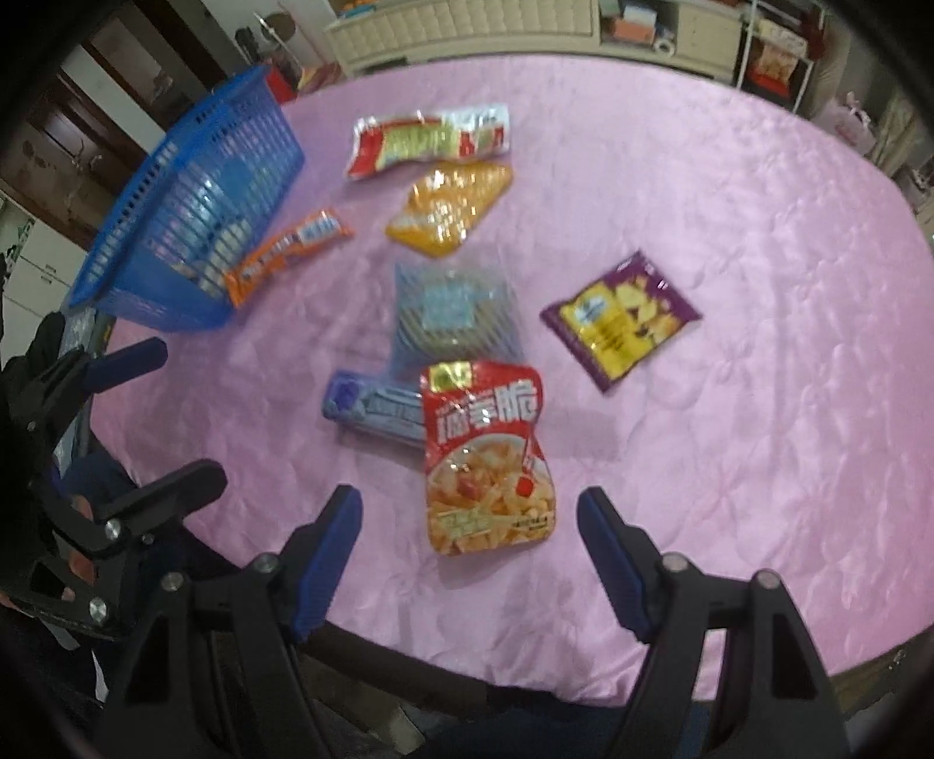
- If you stood behind the camera looking the way it points, which hand would be on the side of the purple packet at (627,312): right or left?
= right
- Rotate this image 180 degrees: would the purple packet at (627,312) then appear higher than the red-orange packet at (491,488)?
= no
- Which side of the image is free of the purple packet at (627,312), right or left?
= left
